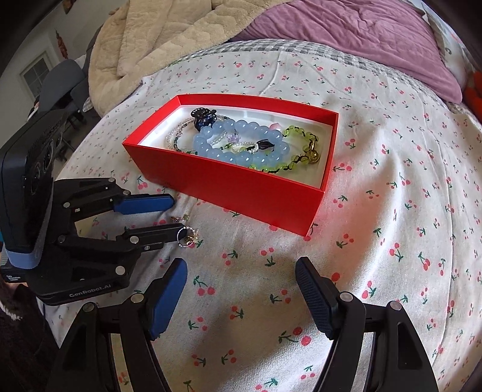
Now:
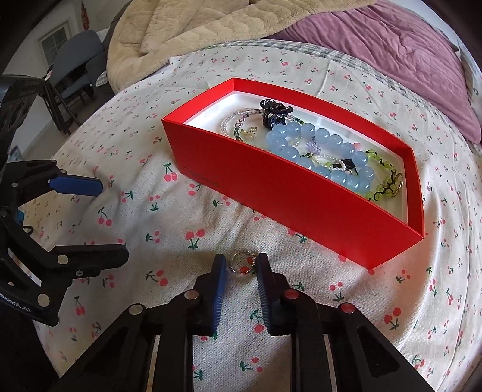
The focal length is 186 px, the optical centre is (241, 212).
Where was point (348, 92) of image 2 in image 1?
[300, 78]
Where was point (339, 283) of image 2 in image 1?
[271, 249]
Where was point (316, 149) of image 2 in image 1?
[235, 139]
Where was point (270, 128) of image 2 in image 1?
[199, 131]
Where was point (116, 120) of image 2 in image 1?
[102, 144]
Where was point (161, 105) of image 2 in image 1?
[135, 127]
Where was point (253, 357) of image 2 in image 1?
[199, 316]
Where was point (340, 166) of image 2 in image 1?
[254, 147]
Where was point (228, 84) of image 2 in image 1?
[174, 101]
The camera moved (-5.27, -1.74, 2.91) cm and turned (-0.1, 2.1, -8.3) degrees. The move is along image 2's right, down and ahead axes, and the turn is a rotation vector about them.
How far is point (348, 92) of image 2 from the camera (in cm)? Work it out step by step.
Same point in image 1: (300, 78)
Lens distortion: too large to triangulate
Depth ≈ 22.0 cm
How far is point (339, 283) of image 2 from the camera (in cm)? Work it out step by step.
Same point in image 1: (271, 249)
Lens distortion: too large to triangulate
Depth ≈ 10.3 cm
